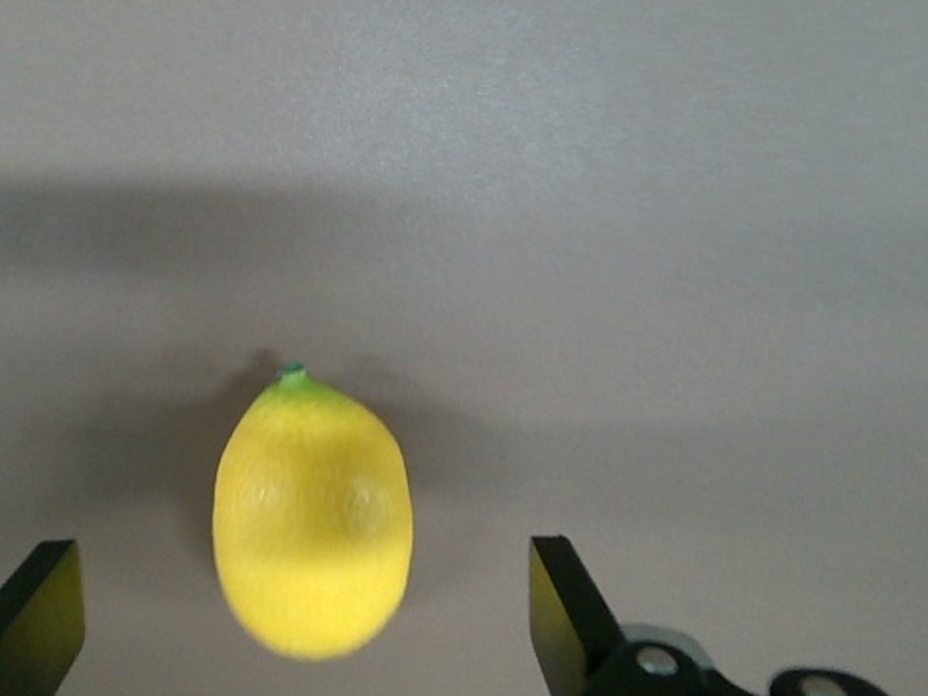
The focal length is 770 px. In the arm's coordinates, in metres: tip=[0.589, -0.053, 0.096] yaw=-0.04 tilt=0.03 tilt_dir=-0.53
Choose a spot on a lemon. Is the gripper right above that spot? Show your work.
Lemon: pixel (314, 515)
Where the gripper would land: (311, 473)
Offset right in the picture ~ 0.000 m
Offset up in the picture ~ -0.010 m
Picture right, in the arm's axes = (cos(yaw), sin(yaw)) = (cos(-0.04), sin(-0.04)) = (0.999, -0.040)
Picture up, in the arm's axes = (-sin(yaw), cos(yaw)) = (0.040, 0.999)
Move = offset right * picture right + offset up * picture up = 0.000 * (0.999, -0.040) + (-0.010) * (0.040, 0.999) = (0.000, -0.010) m
New position = tip + move = (0.589, -0.053) + (0.000, -0.010) = (0.589, -0.063) m
Length of the move = sqrt(0.000**2 + (-0.010)**2) = 0.010 m
Lined up (within 0.02 m)? 0.010 < 0.02, so yes
